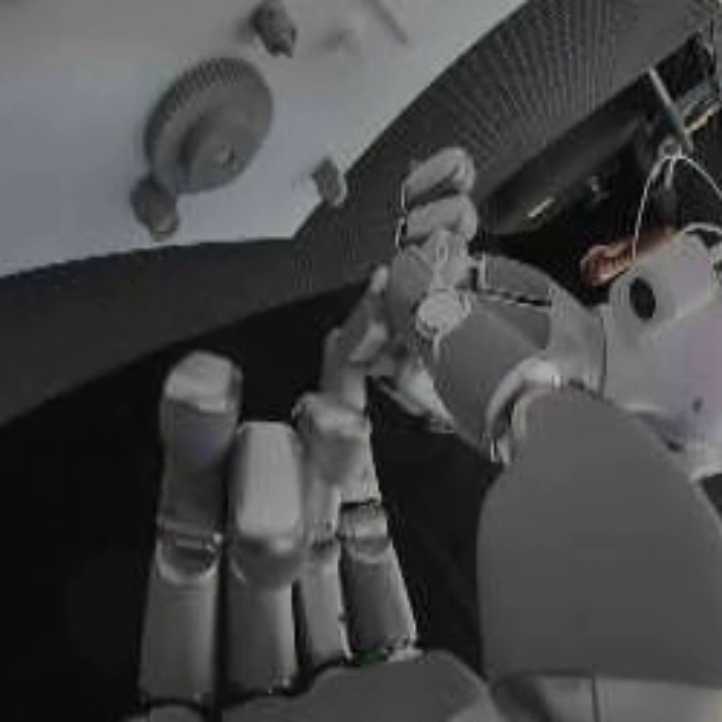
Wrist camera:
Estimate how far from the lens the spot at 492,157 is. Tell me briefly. About 49.2 cm.
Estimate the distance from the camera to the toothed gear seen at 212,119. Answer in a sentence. It's about 15.1 cm away.
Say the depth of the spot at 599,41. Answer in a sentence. The spot at 599,41 sits about 31.5 cm away.
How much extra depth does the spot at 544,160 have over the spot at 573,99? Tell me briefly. Looks like 73.4 cm.
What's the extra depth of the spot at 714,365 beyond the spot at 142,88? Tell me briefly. Looks like 4.1 cm.
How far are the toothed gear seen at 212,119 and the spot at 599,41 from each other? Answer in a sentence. It's about 39.3 cm.
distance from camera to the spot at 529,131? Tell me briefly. Looks like 47.7 cm.
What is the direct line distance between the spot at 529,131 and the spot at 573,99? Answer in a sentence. I get 7.2 cm.
